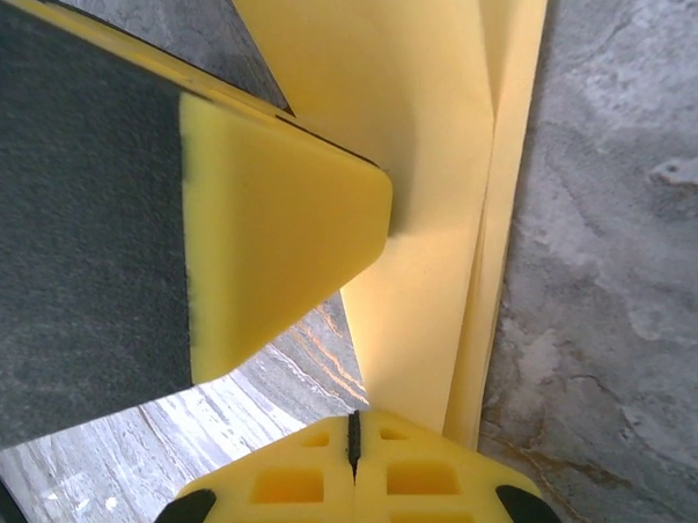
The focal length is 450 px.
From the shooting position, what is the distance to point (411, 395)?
0.09 meters

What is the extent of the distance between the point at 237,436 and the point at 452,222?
9.6 cm

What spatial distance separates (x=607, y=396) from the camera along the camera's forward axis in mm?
69

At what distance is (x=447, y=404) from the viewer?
0.08 metres

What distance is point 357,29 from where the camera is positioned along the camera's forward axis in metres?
0.08

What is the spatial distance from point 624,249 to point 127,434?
7.50 inches

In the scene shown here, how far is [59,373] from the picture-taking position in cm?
5.2

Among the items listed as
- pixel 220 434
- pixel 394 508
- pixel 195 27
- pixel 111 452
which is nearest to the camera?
pixel 394 508

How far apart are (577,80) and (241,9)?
0.233 feet

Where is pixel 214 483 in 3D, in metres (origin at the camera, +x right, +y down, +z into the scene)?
(-0.019, 0.032, 0.065)

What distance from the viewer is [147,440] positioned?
17.2 centimetres

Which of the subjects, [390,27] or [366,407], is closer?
[390,27]

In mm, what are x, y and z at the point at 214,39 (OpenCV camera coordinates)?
(-32, -53, 108)

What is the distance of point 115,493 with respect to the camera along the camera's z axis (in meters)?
0.20

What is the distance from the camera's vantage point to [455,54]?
2.73 inches

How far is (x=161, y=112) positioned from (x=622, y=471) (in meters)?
0.08

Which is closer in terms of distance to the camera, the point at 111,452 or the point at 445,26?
the point at 445,26

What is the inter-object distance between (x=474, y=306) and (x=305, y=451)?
3.7 cm

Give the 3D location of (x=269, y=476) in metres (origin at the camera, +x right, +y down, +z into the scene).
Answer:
(-0.012, 0.033, 0.068)

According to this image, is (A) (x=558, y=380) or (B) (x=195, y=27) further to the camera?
(B) (x=195, y=27)

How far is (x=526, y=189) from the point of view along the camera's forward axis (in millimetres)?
71

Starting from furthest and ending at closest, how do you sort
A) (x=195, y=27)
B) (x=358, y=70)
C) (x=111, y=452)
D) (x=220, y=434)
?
1. (x=111, y=452)
2. (x=220, y=434)
3. (x=195, y=27)
4. (x=358, y=70)

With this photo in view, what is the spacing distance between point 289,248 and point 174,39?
0.09 metres
